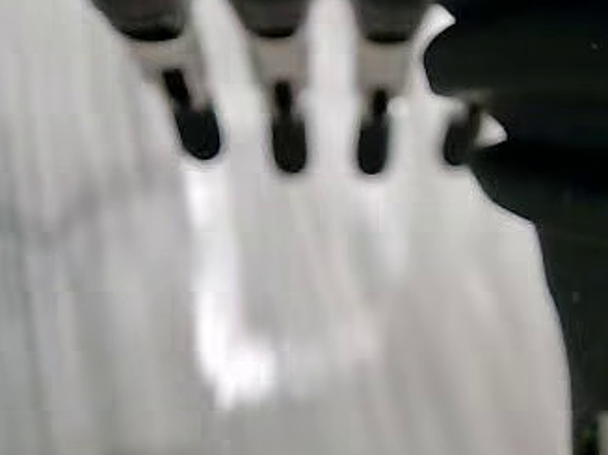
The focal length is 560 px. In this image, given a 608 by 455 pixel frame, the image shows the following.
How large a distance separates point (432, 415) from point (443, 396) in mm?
39

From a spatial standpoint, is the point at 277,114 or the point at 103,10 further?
the point at 277,114

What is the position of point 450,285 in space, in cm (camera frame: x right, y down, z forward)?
(24.7, 9.7, 92.7)

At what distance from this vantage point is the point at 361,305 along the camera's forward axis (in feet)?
2.623

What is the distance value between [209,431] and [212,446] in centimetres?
1.7

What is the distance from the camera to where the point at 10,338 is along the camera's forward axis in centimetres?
53.0

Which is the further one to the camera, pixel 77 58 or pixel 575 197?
pixel 77 58

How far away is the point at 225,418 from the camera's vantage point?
2.048ft

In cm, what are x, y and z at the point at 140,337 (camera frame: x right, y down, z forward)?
(-18.0, 12.1, 60.5)

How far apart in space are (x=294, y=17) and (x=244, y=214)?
0.648m

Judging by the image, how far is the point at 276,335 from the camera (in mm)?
702

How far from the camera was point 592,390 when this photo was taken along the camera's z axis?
3.17 inches

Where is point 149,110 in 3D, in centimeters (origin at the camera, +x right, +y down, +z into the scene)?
(-19.4, -14.6, 71.9)

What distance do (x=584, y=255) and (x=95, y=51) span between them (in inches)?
28.71

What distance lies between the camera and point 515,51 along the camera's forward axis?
64 mm

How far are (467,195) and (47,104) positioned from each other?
720mm

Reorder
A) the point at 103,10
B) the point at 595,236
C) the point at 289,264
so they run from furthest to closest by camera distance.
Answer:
the point at 289,264
the point at 103,10
the point at 595,236

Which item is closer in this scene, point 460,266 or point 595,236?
point 595,236

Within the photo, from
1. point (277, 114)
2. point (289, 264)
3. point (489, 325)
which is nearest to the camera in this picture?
point (277, 114)

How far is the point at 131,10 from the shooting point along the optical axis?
10.5 centimetres

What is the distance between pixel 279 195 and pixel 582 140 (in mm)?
724

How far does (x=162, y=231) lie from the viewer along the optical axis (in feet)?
2.191

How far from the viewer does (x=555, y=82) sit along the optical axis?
0.063 metres
